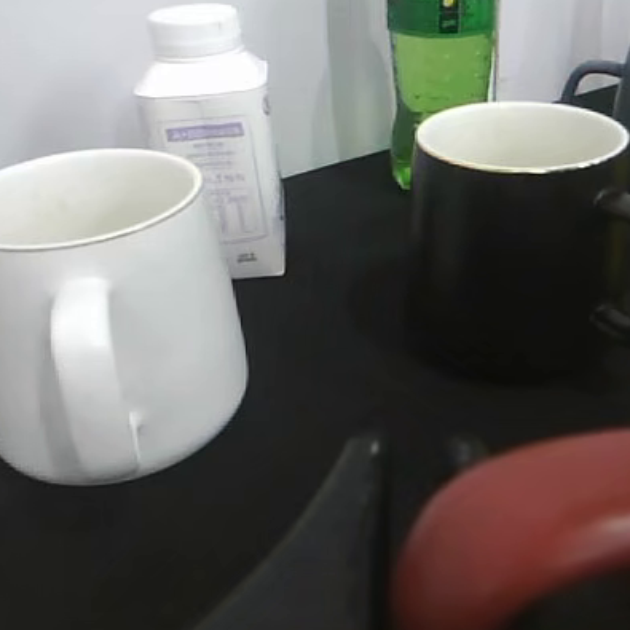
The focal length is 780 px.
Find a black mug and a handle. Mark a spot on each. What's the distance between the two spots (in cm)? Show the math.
Black mug: pixel (519, 198), depth: about 27.1 cm
Handle: pixel (101, 425), depth: about 20.6 cm
Difference across the image: about 13.7 cm
Depth difference = 27.1 - 20.6 = 6.5 cm
Distance = sqrt(difference across the image^2 + depth difference^2) = sqrt(13.7^2 + 6.5^2) = 15.2 cm
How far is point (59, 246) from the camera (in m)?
0.22
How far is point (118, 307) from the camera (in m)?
0.23
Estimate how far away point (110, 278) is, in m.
0.23
